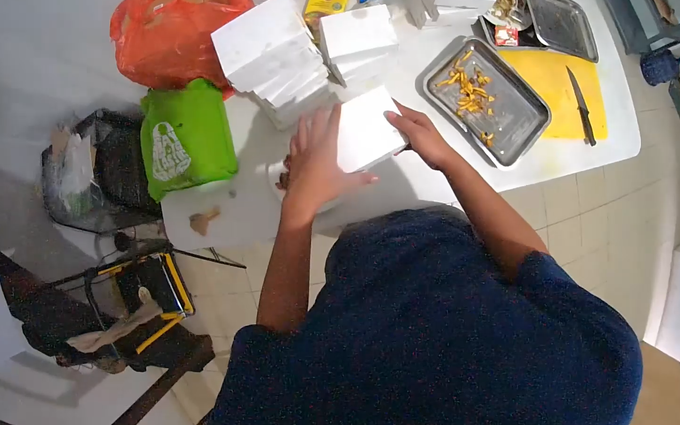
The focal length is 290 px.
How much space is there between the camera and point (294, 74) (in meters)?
0.580

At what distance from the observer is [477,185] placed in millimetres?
440

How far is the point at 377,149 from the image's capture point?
49.0 centimetres

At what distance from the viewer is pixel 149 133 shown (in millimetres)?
653

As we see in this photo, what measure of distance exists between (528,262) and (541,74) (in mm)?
733

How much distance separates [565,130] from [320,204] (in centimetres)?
82.3

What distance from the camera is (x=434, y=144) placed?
18.49 inches

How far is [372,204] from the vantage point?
29.28 inches

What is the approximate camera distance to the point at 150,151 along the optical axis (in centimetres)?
66.1

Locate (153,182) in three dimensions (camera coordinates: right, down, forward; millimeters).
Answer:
(-520, -73, 683)

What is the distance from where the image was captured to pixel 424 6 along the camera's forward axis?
61.2cm

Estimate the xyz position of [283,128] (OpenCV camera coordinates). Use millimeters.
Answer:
(-157, -228, 762)

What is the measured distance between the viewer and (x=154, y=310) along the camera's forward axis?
1158 mm

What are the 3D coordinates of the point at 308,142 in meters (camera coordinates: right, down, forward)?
(-0.054, -0.118, 0.483)
